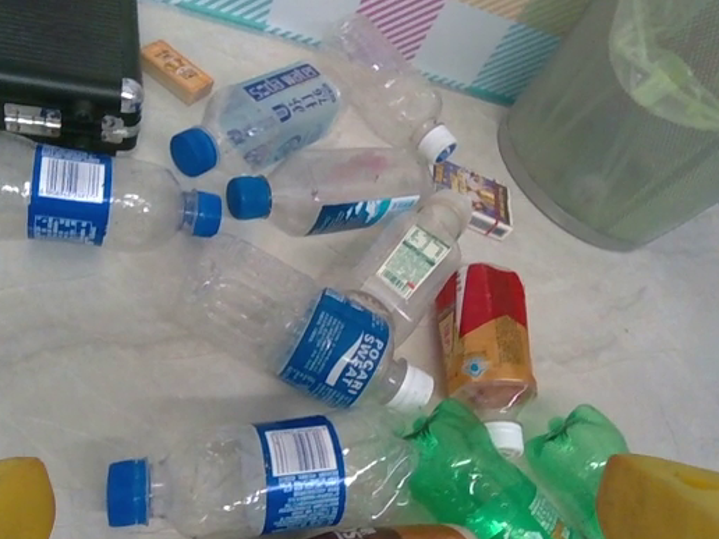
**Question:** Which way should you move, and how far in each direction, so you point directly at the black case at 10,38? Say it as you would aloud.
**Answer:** left: nineteen centimetres, then up: six centimetres

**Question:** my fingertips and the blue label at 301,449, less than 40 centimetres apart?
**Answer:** yes

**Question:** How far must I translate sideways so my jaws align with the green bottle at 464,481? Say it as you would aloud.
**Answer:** right: eight centimetres

